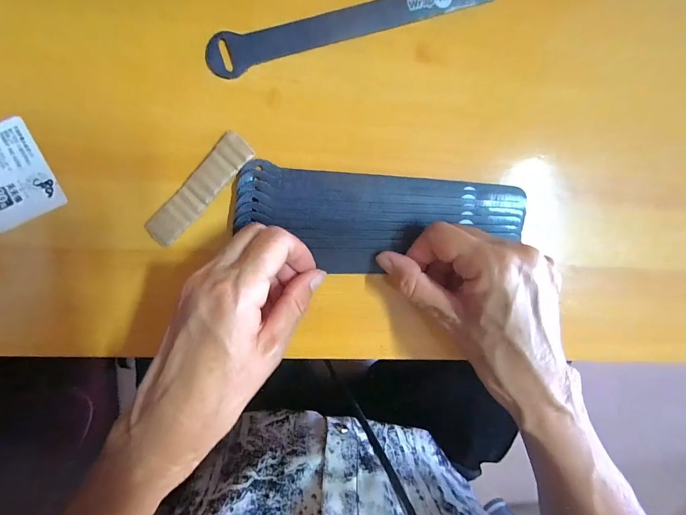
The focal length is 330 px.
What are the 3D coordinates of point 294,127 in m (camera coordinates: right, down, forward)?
(-0.034, -0.091, 0.232)

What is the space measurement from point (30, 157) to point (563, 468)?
384 mm

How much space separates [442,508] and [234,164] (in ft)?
0.931

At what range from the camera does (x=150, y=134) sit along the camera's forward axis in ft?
0.737

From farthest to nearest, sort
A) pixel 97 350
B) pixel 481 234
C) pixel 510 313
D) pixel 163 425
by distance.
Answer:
pixel 97 350 → pixel 481 234 → pixel 510 313 → pixel 163 425

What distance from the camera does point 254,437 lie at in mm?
256

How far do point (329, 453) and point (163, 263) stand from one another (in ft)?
0.585

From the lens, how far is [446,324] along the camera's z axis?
8.02 inches

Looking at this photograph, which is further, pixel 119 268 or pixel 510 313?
pixel 119 268

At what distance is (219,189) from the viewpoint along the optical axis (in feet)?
0.716

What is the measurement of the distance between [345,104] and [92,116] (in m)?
0.169

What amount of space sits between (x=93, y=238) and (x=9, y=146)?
74 millimetres

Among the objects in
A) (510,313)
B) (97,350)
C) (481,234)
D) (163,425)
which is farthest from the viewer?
(97,350)

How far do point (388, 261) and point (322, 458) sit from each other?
150 mm

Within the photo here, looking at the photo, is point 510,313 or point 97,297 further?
point 97,297

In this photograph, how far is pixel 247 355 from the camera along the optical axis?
0.171 meters

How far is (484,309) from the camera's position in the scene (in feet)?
0.611

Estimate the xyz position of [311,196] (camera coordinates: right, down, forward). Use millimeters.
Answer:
(-22, -44, 235)

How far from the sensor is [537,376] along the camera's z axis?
18.2 centimetres

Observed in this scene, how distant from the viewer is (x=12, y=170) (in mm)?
212

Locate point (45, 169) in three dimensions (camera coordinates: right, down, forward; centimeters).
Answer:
(-19.3, -5.7, 21.5)

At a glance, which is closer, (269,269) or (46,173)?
(269,269)

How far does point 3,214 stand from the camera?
21.5 centimetres
